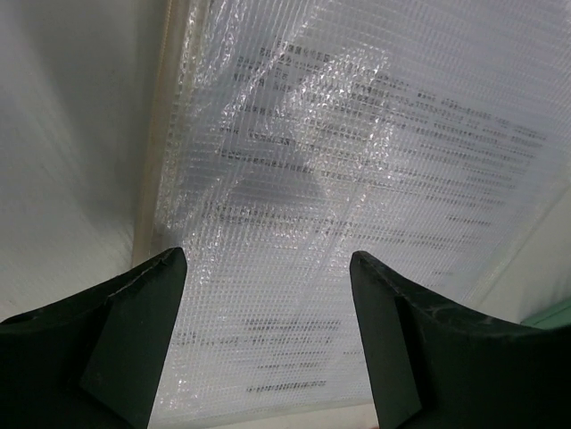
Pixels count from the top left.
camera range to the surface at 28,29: 0.11 m
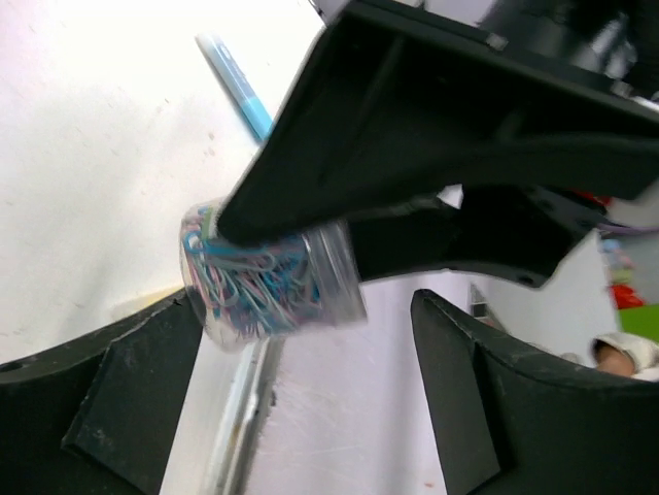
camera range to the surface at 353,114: 0.12 m
